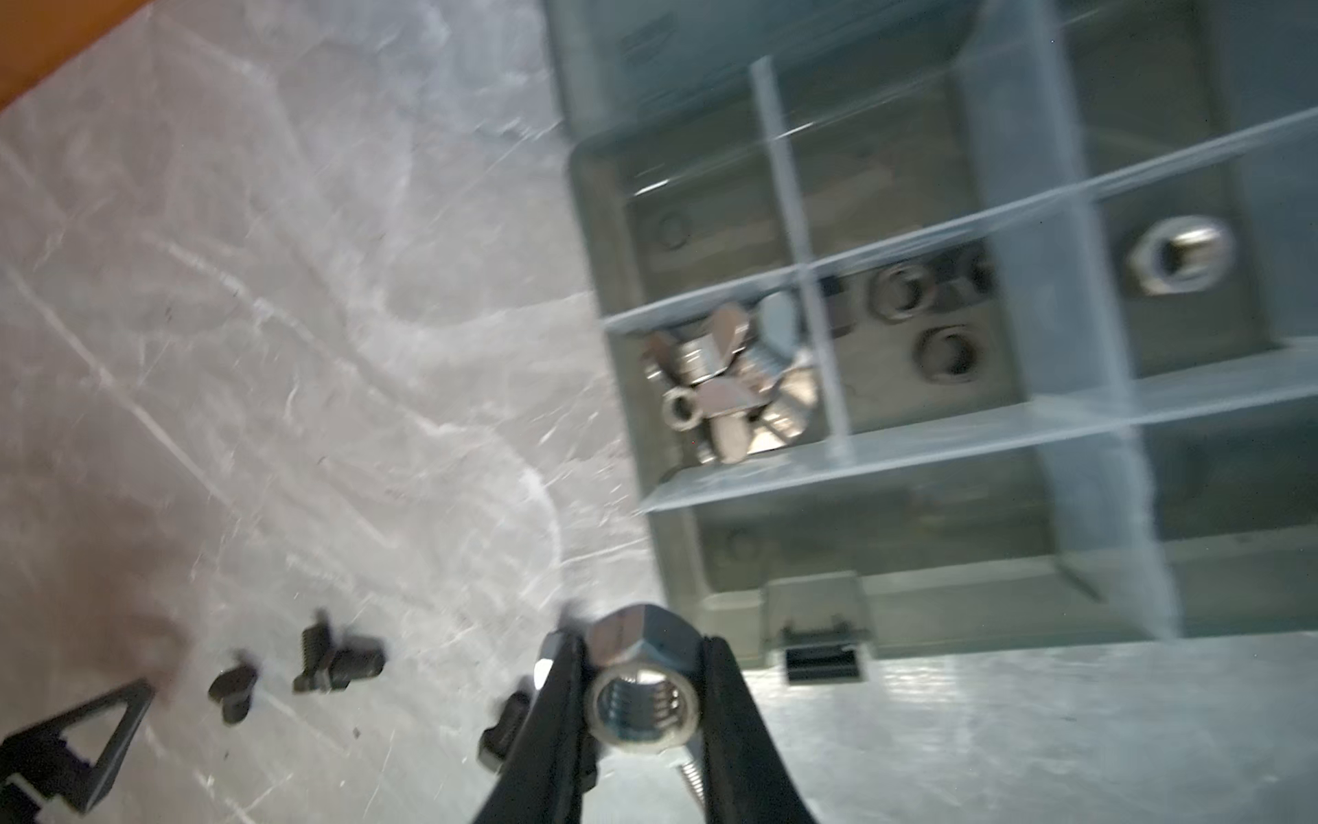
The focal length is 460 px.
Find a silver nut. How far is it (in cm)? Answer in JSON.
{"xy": [1183, 255], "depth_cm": 15.8}
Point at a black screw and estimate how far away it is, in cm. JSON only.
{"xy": [230, 688], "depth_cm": 31.1}
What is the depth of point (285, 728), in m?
0.321
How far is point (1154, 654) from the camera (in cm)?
17.7
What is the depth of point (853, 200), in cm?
18.9
